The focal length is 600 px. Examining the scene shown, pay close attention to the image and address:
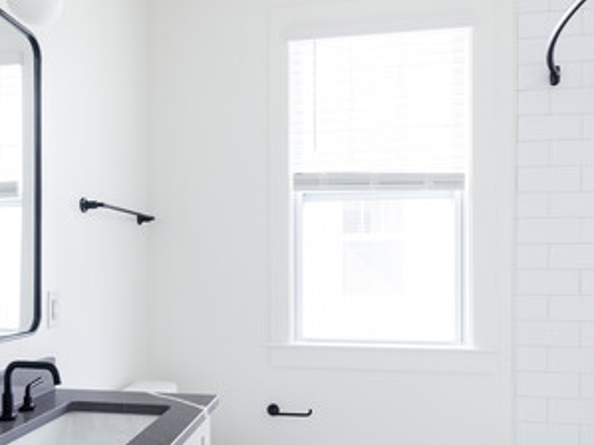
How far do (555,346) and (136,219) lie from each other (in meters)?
1.84

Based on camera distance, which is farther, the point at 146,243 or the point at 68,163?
the point at 146,243

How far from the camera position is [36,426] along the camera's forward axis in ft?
4.54

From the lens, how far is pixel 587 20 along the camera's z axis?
268 centimetres

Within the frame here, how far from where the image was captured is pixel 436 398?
262 cm

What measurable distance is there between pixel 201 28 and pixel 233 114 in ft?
1.41

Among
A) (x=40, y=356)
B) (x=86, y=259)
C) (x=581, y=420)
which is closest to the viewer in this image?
(x=40, y=356)

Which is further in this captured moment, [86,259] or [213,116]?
[213,116]

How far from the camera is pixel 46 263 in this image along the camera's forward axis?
70.7 inches

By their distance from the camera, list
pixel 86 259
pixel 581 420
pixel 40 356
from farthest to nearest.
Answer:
1. pixel 581 420
2. pixel 86 259
3. pixel 40 356

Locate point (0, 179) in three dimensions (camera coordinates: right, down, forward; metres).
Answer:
(-0.81, -0.12, 1.57)

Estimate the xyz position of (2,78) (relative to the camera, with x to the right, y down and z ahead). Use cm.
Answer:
(-80, -39, 158)

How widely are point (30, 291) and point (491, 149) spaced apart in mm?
1919

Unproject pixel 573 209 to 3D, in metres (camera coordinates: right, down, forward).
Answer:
(1.10, -0.04, 2.63)

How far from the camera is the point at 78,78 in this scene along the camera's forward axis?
2078 mm

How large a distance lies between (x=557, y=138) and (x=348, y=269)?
39.1 inches

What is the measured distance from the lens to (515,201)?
2.66 metres

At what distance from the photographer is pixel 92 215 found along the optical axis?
216 cm

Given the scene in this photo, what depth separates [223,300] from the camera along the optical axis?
2723mm

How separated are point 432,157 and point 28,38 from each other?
1.72m

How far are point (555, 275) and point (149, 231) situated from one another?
1752mm

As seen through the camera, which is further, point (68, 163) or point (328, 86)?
point (328, 86)

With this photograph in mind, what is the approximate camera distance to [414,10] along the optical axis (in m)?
2.75
